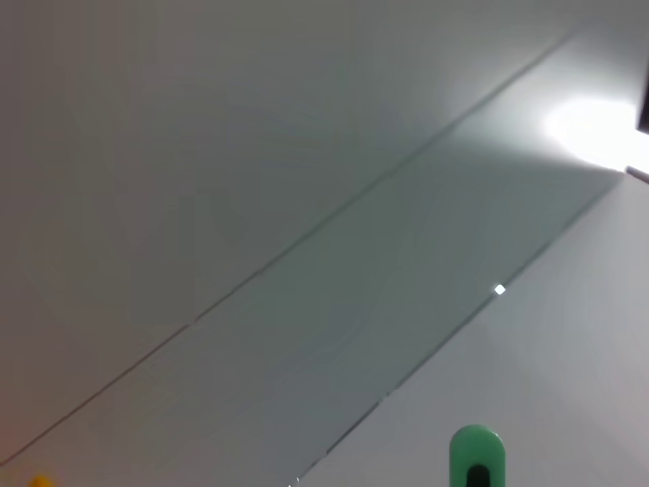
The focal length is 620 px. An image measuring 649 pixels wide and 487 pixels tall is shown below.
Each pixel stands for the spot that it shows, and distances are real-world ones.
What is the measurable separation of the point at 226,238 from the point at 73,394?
0.175 m

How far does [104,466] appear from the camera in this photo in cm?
57.1

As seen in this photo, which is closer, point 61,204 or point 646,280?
point 61,204

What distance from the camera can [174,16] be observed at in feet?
1.333

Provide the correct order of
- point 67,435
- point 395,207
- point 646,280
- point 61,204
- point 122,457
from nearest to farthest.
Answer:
point 61,204
point 67,435
point 122,457
point 395,207
point 646,280

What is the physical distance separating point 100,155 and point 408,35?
301 mm

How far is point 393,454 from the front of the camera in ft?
2.861

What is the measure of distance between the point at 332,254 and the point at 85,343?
0.262 metres

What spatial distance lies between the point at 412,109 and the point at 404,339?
36.2cm

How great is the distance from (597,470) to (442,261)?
347 millimetres

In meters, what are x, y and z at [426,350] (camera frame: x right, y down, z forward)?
(0.163, 0.157, 0.929)

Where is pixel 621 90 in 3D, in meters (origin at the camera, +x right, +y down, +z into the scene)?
(0.455, -0.234, 0.936)

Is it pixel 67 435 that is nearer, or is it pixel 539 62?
pixel 67 435

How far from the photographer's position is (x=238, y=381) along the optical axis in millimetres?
646

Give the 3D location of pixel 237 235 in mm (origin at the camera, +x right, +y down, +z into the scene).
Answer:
(-69, -9, 537)

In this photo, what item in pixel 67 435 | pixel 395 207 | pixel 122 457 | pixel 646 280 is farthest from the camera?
pixel 646 280

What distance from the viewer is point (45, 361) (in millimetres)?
466

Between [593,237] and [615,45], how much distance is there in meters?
0.345

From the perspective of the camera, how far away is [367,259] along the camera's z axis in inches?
27.34

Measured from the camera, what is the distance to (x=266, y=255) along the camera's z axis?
57.4cm

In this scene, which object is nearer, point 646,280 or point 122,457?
point 122,457

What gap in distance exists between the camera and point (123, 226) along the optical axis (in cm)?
45.2

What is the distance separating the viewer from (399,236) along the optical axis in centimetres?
71.5
